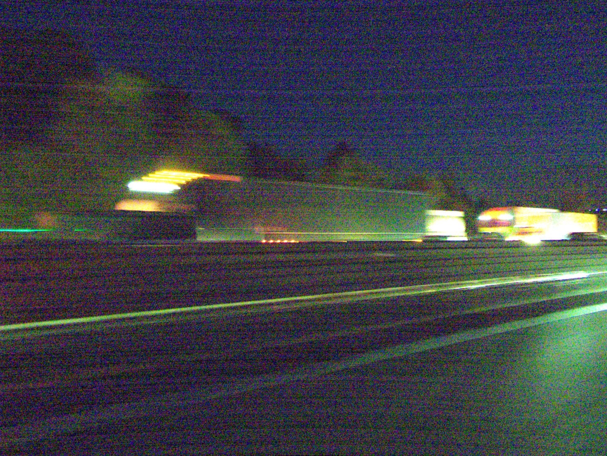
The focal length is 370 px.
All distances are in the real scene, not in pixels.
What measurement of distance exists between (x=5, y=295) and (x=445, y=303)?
21.8 feet

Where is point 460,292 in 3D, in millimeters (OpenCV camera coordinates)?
(3407, 1340, 7966)

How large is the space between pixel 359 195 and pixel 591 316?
47.9 feet

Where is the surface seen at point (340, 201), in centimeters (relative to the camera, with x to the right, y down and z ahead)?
(199, -135, 1985)

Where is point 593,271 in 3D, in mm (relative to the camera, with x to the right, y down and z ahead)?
(9809, 1400, 12309)

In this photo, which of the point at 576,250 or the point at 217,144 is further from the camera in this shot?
the point at 217,144

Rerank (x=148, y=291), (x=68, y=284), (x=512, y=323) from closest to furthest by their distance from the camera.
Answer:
(x=68, y=284)
(x=148, y=291)
(x=512, y=323)

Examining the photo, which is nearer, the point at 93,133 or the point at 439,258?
the point at 439,258

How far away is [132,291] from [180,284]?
1.75 ft

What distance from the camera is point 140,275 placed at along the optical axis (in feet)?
14.7

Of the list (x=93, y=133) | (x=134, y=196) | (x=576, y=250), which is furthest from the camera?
(x=134, y=196)

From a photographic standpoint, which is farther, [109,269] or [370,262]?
[370,262]

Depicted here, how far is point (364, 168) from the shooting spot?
1673 inches

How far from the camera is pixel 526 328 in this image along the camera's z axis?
5618 mm

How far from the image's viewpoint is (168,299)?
180 inches

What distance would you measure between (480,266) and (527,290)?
6.97 feet

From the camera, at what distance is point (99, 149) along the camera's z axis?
26.3m

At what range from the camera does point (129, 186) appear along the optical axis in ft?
90.6

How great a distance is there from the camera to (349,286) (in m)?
5.98

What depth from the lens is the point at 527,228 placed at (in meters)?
31.7

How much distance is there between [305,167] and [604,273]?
28050 millimetres

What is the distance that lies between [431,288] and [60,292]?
7231 millimetres

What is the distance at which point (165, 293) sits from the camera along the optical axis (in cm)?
461
